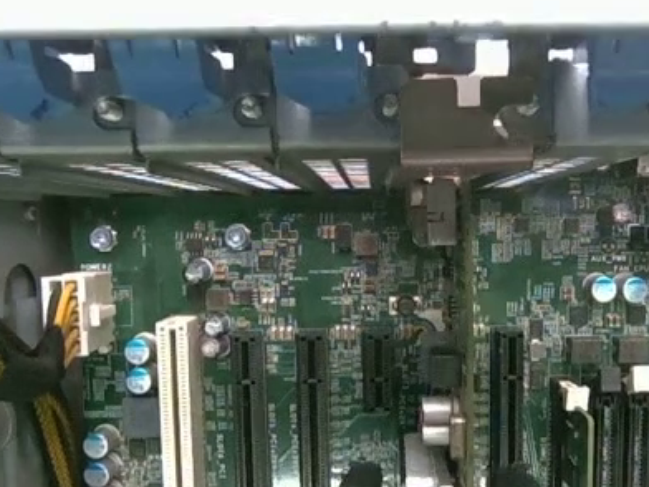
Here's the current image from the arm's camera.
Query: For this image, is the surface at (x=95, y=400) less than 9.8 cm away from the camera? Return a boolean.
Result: False
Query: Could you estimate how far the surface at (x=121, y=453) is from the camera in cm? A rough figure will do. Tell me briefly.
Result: It's about 21 cm away.
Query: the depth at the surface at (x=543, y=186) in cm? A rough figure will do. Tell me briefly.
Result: I'd say 20 cm.
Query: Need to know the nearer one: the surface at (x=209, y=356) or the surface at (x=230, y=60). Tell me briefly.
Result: The surface at (x=230, y=60).
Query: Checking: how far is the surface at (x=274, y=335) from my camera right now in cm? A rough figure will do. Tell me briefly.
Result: Looks like 21 cm.
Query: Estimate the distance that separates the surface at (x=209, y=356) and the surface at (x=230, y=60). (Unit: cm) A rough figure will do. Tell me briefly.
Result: Close to 13 cm.
